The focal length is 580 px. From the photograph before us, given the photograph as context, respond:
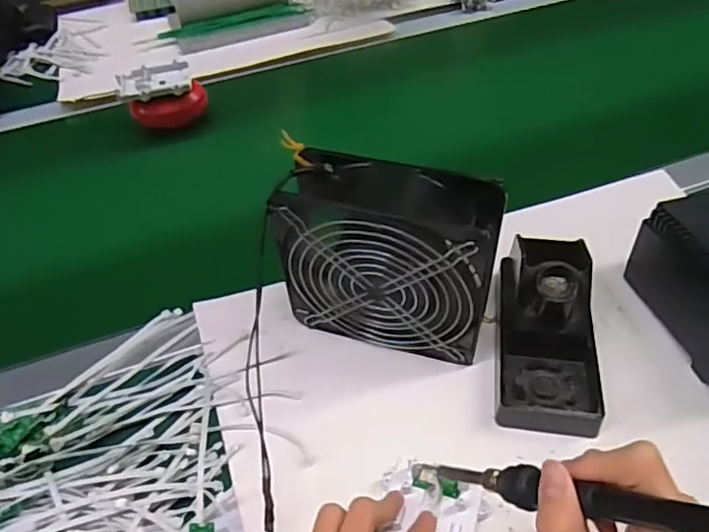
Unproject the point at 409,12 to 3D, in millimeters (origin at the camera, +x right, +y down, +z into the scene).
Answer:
(83, -384, 890)

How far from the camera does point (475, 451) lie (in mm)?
411

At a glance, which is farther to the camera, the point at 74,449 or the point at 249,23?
the point at 249,23

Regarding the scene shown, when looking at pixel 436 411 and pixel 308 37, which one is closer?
pixel 436 411

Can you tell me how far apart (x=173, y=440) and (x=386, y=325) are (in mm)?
177

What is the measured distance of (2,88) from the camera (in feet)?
2.546

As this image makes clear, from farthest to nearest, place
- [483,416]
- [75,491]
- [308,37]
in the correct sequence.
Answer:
1. [308,37]
2. [483,416]
3. [75,491]

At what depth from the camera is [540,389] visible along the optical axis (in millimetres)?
437

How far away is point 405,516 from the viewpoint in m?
0.365

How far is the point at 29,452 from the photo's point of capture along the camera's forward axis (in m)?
0.413

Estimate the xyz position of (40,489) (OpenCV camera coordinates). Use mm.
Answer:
(-209, 149, 386)

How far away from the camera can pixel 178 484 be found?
1.281 feet

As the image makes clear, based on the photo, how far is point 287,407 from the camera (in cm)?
43.5

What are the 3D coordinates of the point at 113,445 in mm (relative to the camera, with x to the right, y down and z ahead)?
(-174, 130, 419)

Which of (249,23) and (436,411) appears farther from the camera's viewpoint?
(249,23)

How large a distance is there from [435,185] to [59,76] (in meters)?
0.655

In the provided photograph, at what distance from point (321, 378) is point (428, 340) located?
0.295 feet

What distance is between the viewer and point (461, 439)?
42.1 cm

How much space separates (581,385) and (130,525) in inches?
12.78

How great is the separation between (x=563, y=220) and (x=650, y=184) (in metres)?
0.109

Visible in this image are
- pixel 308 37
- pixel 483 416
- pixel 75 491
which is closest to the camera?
pixel 75 491

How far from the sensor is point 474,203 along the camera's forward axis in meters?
0.382

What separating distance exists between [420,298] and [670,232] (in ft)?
0.663
